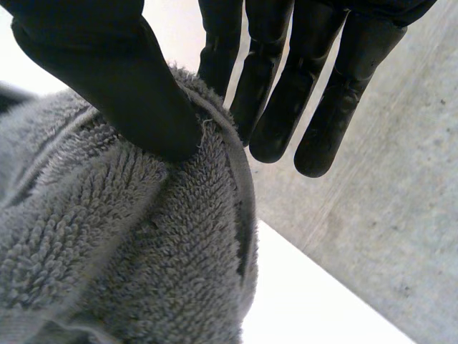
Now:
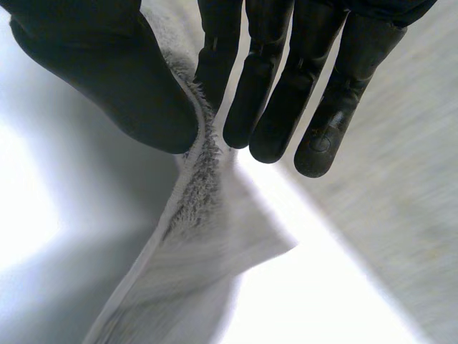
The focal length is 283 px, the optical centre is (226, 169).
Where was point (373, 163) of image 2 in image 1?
[440, 255]
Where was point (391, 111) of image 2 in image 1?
[439, 195]
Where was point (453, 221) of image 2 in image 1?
out of view
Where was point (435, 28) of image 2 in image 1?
[452, 107]
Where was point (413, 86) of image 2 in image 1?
[454, 165]
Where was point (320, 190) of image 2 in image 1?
[388, 295]
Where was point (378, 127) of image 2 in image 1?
[431, 215]
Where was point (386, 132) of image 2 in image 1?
[442, 219]
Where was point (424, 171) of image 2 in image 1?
out of view
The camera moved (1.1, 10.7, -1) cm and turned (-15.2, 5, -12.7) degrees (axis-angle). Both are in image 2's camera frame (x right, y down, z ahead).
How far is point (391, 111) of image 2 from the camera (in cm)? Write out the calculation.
Match in image 1: (439, 195)
Lens distortion: small
Without the rotation = (439, 195) rotated by (15.2, -5, 12.7) degrees = (399, 162)
Disparity in y = 162 - 111 = 51 px
Pixels from centre = 162 - 169 = -7 px
Depth = (focal length × move down - pixels from centre × move ahead) / disparity = (283 × 10.7 - (-7) × (-1)) / 51 = (3028.1 - 7) / 51 = 3021.1 / 51 = 59.2 cm
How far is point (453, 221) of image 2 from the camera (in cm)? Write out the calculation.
Match in image 1: out of view, so can't triangulate
Depth by eye ≈ 53.7 cm
